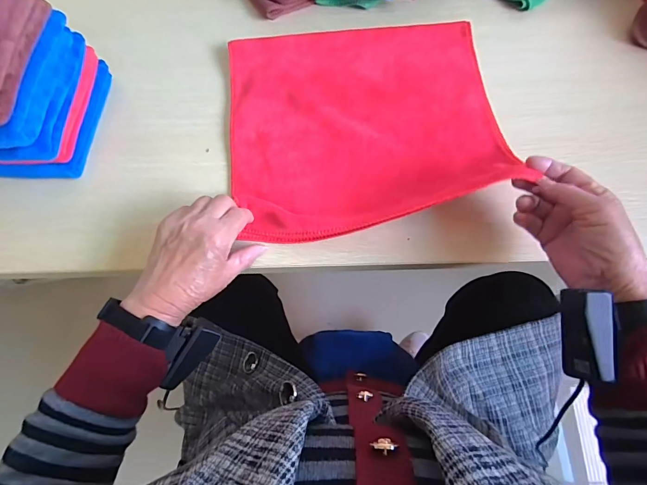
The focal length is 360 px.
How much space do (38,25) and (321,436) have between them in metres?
0.498

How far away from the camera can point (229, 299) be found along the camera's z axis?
728mm

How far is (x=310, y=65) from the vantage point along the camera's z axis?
0.488 metres

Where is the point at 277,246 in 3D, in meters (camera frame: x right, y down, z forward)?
(-0.051, 0.005, 0.396)

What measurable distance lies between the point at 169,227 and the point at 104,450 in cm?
19.0

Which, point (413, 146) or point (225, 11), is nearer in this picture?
point (413, 146)

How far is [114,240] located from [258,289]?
0.351 meters

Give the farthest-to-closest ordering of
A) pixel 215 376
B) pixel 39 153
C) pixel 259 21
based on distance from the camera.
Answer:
pixel 259 21 > pixel 215 376 > pixel 39 153

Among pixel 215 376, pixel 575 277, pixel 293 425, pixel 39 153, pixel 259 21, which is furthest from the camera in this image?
pixel 259 21

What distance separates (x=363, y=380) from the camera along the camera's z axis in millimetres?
410

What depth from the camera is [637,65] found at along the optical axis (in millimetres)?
498

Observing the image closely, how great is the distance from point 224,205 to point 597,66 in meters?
0.532

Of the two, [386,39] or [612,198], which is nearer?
[612,198]

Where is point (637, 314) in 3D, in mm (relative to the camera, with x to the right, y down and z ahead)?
(241, 55, 274)

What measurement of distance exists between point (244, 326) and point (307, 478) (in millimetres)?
588

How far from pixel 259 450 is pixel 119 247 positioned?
328mm

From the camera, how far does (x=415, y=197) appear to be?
40.1 cm

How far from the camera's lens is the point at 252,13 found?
1.792 ft

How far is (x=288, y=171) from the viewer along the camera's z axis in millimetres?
432

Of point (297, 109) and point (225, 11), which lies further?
point (225, 11)

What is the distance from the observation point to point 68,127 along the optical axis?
16.73 inches

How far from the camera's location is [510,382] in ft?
1.479

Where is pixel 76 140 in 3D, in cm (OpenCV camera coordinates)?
(-30.4, -12.6, 43.8)
